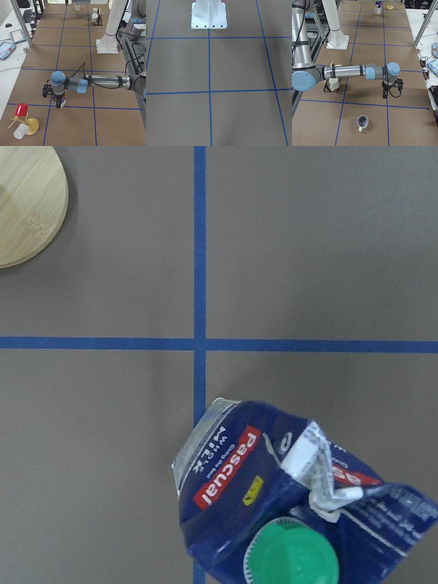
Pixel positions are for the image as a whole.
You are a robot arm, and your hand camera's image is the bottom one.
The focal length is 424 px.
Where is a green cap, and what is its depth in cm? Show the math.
Position in the image: (293, 557)
Endpoints: (246, 549), (334, 549)
Size in the image = 334 − 246 = 88 px
True size ≈ 3.1 cm
Distance = focal length × true size / size in the image = 424 × 3.1 / 88 = 14.9 cm
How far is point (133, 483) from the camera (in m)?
0.343
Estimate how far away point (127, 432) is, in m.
0.345
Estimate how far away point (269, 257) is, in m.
0.353
